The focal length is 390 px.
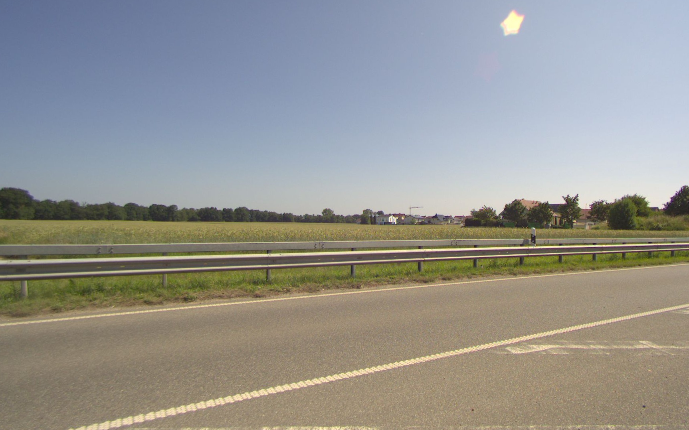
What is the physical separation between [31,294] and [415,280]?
696 centimetres

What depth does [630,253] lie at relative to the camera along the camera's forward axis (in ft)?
49.5

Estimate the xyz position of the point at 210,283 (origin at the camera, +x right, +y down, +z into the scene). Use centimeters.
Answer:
(-248, 123, 739)

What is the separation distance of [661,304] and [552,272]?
3.97m

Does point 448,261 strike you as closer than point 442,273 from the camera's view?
No

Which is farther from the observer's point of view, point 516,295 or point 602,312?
point 516,295

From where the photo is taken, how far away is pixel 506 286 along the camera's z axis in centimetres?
835

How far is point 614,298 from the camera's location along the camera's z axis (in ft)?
24.0

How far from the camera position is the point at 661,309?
6463 millimetres

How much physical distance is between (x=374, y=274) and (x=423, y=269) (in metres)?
1.45

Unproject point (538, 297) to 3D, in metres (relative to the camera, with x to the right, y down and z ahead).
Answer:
(3.68, 1.51, 7.29)

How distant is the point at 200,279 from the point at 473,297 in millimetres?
5417

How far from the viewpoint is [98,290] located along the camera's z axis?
22.0 feet

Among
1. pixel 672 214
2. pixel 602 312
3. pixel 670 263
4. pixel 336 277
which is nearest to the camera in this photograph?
pixel 602 312

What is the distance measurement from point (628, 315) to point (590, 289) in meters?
2.34

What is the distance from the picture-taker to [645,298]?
24.0 feet

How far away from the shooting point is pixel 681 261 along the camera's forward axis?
14108mm

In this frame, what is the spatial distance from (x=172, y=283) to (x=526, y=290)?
6.97 m

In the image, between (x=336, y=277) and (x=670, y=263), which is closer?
(x=336, y=277)

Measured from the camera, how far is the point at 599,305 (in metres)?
6.67

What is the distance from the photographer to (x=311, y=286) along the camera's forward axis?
781cm

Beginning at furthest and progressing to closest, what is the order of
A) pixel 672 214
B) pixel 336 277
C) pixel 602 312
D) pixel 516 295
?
1. pixel 672 214
2. pixel 336 277
3. pixel 516 295
4. pixel 602 312

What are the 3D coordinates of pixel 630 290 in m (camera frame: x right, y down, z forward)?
(6.08, 1.54, 8.06)
